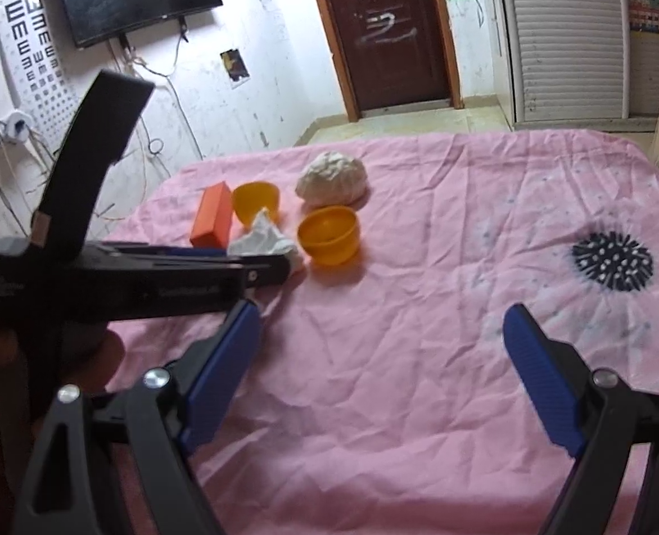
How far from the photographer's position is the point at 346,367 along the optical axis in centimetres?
16.5

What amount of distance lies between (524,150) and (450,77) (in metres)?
2.377

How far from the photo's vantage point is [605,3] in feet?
3.171

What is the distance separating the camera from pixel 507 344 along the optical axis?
0.346 feet

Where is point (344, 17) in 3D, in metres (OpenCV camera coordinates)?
(0.053, -1.820, 2.068)

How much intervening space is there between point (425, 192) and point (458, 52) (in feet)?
7.862

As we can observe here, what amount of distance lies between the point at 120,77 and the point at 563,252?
24.2 centimetres

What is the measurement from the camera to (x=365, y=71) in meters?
2.329

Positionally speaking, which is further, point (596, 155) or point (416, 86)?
point (416, 86)

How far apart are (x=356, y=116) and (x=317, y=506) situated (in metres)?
2.765

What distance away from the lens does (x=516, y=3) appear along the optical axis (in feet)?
3.898

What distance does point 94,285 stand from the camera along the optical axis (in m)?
0.105

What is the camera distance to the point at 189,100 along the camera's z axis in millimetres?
1389

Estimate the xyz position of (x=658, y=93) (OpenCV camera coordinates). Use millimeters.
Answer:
(2000, -1011, 1179)

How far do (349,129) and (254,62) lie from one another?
933 mm

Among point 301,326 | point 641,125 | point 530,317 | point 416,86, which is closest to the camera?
point 530,317

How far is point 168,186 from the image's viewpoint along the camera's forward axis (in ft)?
1.444

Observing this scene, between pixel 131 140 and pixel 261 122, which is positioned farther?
pixel 261 122

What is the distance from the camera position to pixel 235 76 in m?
1.695

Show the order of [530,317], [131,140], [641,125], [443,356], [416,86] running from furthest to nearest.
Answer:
1. [416,86]
2. [641,125]
3. [131,140]
4. [443,356]
5. [530,317]

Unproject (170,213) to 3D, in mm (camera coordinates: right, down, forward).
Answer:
(-186, -57, 369)

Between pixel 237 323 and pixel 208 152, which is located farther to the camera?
pixel 208 152

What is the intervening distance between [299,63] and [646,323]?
2775 millimetres
